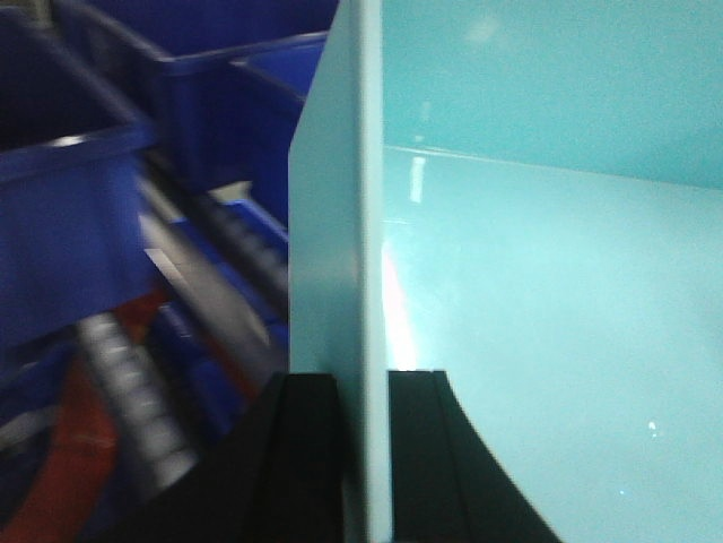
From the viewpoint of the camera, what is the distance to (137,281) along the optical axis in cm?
54.8

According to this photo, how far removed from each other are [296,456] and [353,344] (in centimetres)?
2.4

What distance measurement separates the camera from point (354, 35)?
127 mm

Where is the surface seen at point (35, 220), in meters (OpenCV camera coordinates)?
(-0.240, -0.020, 0.433)

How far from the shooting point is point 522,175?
253 millimetres

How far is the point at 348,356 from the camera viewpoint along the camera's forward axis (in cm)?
10.9

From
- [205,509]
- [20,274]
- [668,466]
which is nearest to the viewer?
[205,509]

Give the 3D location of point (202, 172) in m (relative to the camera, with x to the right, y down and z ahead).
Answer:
(-0.179, -0.091, 0.688)

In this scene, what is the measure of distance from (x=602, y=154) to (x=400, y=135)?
0.304 ft

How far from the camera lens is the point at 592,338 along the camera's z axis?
224 millimetres

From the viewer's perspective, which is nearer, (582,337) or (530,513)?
(530,513)

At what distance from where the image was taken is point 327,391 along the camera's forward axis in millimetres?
109

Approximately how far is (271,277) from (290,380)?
0.488 m

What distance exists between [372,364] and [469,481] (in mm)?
24

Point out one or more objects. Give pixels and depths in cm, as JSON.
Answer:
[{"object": "blue bin", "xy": [542, 318], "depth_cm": 22.5}, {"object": "roller track", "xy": [137, 396], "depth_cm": 48.1}]

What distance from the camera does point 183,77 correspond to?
0.622 m

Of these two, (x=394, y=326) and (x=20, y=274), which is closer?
(x=394, y=326)

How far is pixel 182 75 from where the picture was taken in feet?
2.028
